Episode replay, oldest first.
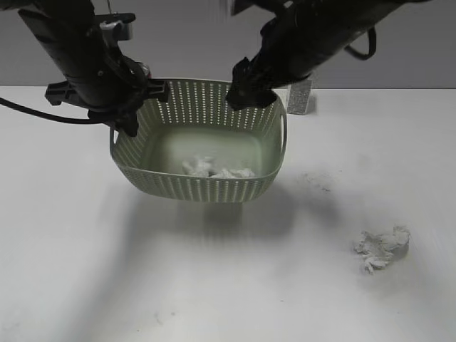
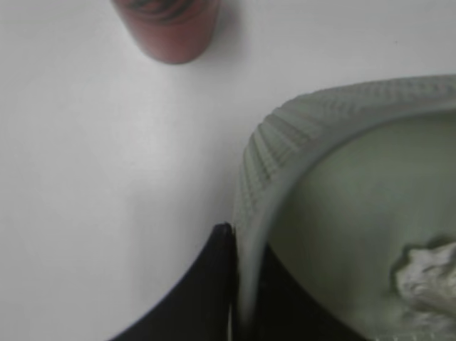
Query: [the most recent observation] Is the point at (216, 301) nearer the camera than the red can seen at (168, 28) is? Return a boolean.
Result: True
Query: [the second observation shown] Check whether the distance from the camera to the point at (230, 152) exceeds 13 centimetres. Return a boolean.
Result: True
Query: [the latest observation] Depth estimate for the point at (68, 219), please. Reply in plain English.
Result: 22.8 centimetres, roughly.
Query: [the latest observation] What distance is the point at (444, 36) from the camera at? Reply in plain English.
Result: 24.3 centimetres.
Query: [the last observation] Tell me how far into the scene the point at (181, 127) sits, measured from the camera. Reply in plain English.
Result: The depth is 23.1 centimetres.
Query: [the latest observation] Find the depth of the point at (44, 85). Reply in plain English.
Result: It's 22.2 centimetres away.
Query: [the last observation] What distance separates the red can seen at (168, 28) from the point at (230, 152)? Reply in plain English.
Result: That's roughly 9.1 centimetres.
